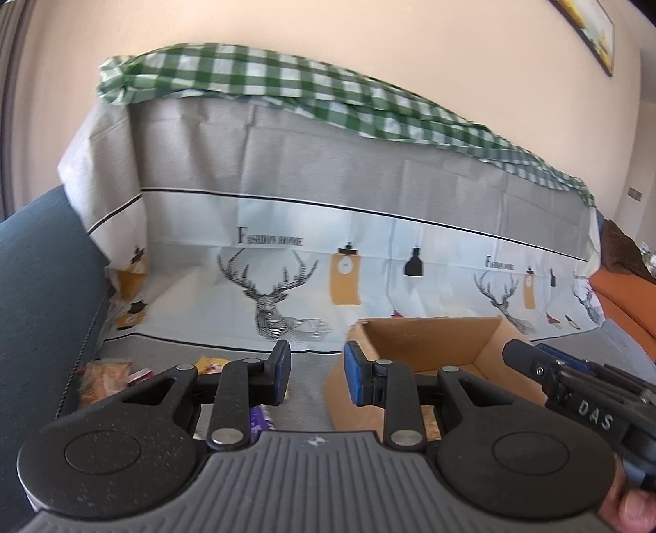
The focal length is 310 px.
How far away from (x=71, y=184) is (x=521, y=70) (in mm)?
1230

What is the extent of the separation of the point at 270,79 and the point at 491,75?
0.689 metres

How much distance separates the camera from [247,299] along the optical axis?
51.9 centimetres

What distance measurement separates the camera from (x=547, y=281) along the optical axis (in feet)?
2.614

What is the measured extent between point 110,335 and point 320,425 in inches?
12.50

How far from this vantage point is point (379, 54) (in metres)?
0.577

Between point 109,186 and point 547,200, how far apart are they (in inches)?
43.95

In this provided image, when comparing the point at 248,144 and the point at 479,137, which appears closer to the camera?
the point at 248,144

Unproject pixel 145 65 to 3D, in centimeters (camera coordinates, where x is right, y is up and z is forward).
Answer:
(-27.8, 33.4, 34.5)

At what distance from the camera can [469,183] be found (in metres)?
0.644

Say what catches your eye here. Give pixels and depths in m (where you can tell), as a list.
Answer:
- dark blue armrest [37, 287]
- orange-brown packet [105, 375]: 0.257 m
- green checked cloth [246, 78]: 0.428 m
- orange cushion [623, 304]
- deer-print cloth [287, 254]: 0.566 m
- open cardboard box [431, 340]: 0.389 m

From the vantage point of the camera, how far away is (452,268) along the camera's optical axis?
0.683m

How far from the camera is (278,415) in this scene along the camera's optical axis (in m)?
0.334

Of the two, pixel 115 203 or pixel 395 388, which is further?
pixel 115 203

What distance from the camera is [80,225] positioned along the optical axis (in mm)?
316

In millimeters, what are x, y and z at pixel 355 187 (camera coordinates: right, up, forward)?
(70, 164, 563)

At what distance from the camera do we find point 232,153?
0.474 m

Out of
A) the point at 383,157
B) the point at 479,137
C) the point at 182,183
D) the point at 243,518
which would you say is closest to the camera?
the point at 243,518
